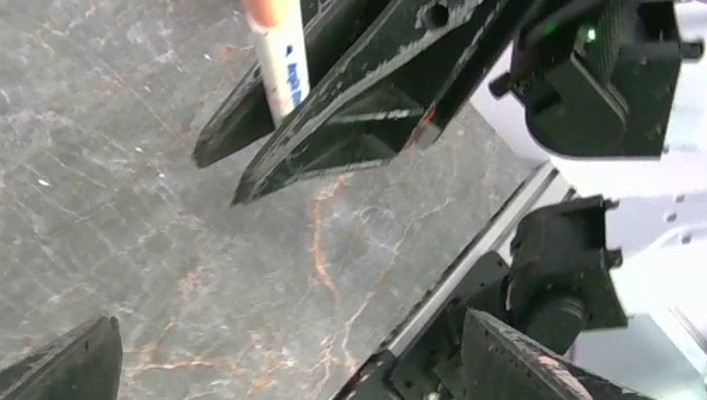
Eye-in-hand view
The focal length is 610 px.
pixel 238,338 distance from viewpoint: 38.5 cm
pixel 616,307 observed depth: 39.4 cm
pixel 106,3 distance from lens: 47.1 cm
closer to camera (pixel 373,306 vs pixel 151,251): pixel 151,251
